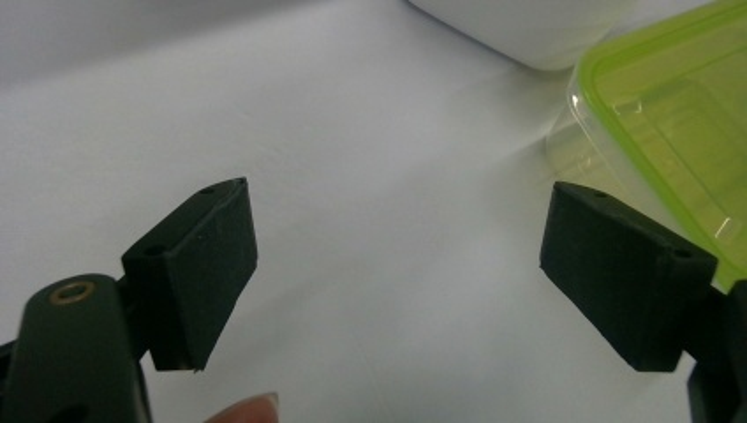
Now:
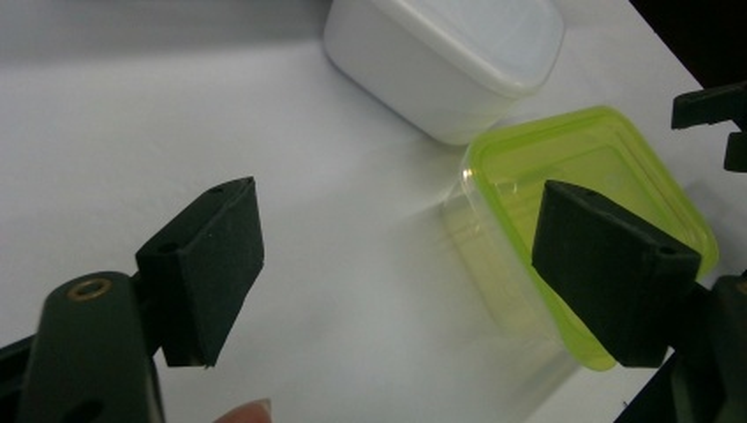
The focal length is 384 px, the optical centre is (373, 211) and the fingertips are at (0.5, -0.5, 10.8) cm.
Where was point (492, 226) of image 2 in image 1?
[613, 154]
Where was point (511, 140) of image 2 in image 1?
[630, 50]
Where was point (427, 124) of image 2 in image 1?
[519, 51]
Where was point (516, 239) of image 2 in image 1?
[646, 166]
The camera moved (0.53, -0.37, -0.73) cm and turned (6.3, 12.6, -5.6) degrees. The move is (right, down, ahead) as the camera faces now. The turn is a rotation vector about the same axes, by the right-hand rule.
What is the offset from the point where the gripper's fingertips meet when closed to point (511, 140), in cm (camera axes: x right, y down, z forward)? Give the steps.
In image 1: (630, 50)
Lens distortion: small, but the parallax is too slight for a reliable depth
Depth ≈ 19.1 cm
Right of the camera = (x − centre x) × depth / focal length = (511 − 373) × 19.1 / 384 = 6.9 cm
Down from the camera = (y − centre y) × depth / focal length = (140 − 211) × 19.1 / 384 = -3.5 cm
From the fingertips = (right, down, depth) − fingertips = (6.9, -3.5, 19.1) − (0.5, -0.5, 10.8) = (6.4, -3.0, 8.3) cm
Would the fingertips close on that exact spot? no
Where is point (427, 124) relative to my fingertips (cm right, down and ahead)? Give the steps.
In image 1: (519, 51)
Lens distortion: small, but the parallax is too slight for a reliable depth
Depth ≈ 22.7 cm
Right of the camera = (x − centre x) × depth / focal length = (427 − 373) × 22.7 / 384 = 3.2 cm
Down from the camera = (y − centre y) × depth / focal length = (124 − 211) × 22.7 / 384 = -5.1 cm
From the fingertips = (right, down, depth) − fingertips = (3.2, -5.1, 22.7) − (0.5, -0.5, 10.8) = (2.7, -4.6, 11.9) cm
Would the fingertips close on that exact spot? no
